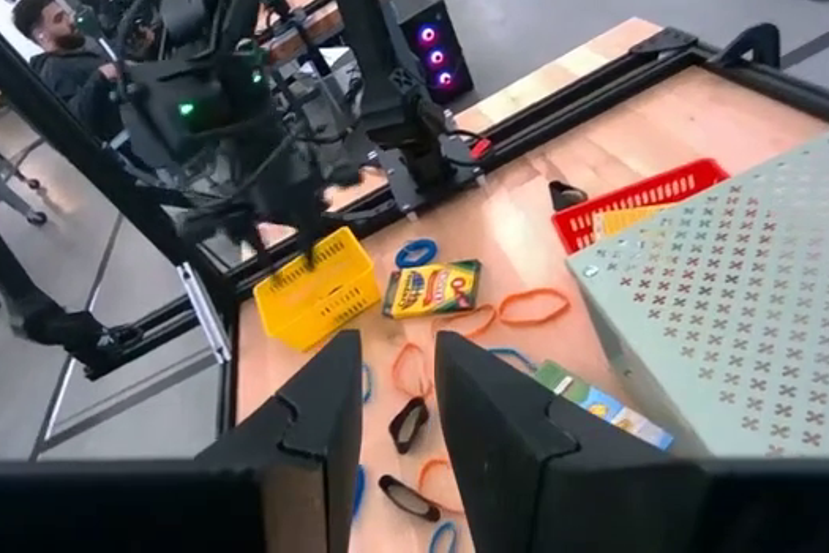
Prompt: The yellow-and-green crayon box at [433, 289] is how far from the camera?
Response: around 598 millimetres

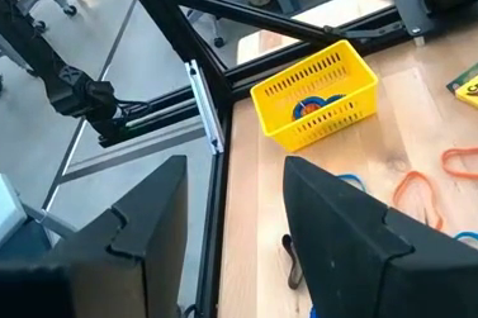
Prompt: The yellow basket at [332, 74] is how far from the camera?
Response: around 594 millimetres

